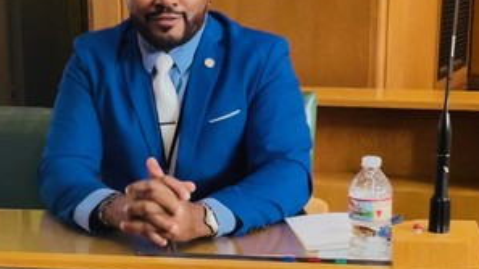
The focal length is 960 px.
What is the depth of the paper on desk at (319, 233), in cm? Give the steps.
Edges: (289, 228), (351, 222)
Physical size ~ 11.4 cm
Size in pixels = sqrt((351 - 289)**2 + (228 - 222)**2) = 62 px
Distance from the camera = focal length * physical size / size in pixels = 960 * 11.4 / 62 = 176.5 cm
